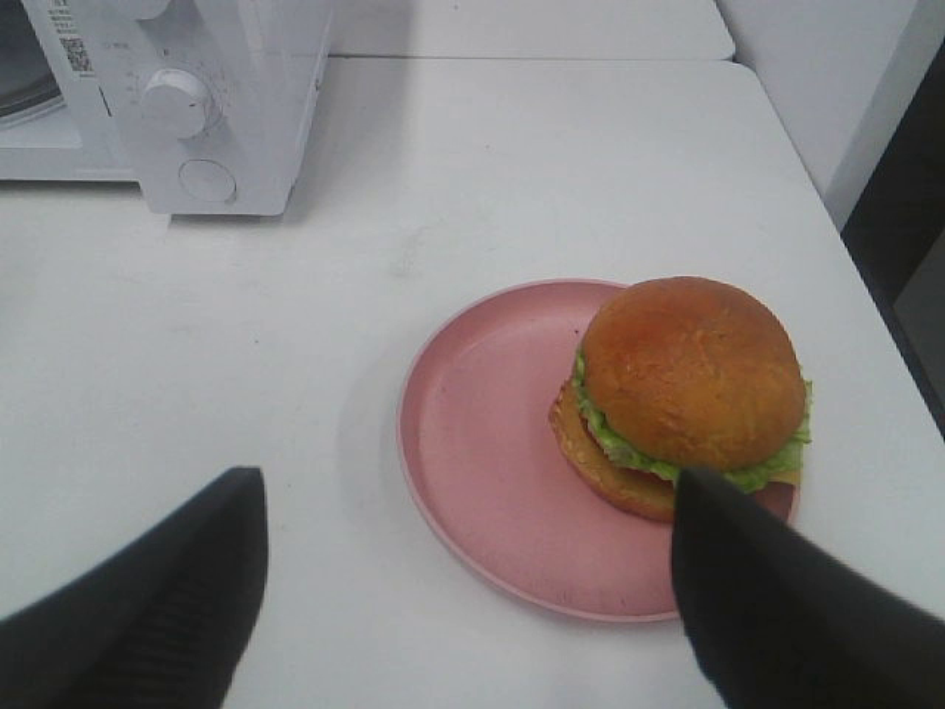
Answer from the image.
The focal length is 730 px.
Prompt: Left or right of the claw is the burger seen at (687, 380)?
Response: right

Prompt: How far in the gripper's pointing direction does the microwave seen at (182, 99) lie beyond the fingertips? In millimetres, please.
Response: 353 mm

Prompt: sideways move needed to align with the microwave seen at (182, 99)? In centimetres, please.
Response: 16.1 cm to the left

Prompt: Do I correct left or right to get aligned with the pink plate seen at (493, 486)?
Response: right

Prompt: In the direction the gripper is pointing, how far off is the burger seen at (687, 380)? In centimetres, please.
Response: 18.2 cm

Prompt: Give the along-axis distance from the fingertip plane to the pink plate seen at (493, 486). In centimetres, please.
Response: 22.9 cm

